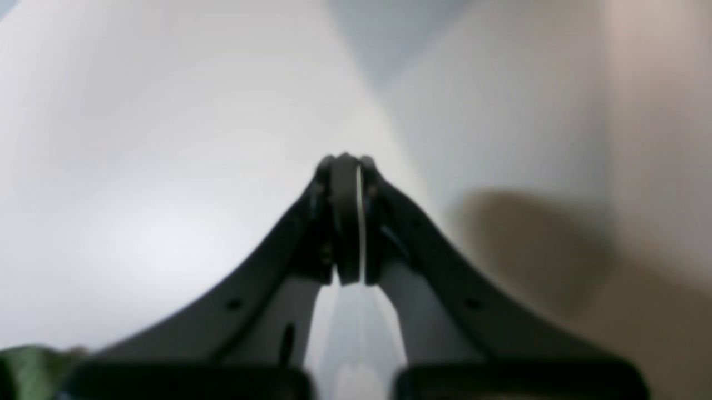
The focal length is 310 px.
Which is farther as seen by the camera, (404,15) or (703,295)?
(404,15)

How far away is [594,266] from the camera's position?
0.484ft

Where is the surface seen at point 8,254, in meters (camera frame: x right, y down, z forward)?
(-0.223, 0.034, 0.190)

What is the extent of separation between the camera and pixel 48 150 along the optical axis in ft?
0.665

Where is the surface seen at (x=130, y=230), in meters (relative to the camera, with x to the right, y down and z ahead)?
(-0.137, 0.018, 0.183)

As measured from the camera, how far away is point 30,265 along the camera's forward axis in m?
0.187

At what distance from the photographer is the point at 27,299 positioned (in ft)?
0.597

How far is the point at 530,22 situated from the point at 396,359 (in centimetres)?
20.4

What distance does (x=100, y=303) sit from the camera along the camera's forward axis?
176mm

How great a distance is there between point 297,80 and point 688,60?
220mm

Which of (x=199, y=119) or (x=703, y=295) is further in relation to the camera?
(x=199, y=119)

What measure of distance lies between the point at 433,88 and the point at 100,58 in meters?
0.234

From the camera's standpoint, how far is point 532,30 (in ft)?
0.584

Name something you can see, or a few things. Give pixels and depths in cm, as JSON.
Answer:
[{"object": "bare table", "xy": [166, 110], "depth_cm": 19.7}]

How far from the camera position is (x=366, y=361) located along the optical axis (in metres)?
0.152

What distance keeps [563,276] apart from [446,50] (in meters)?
0.140

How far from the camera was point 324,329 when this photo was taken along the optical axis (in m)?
0.158
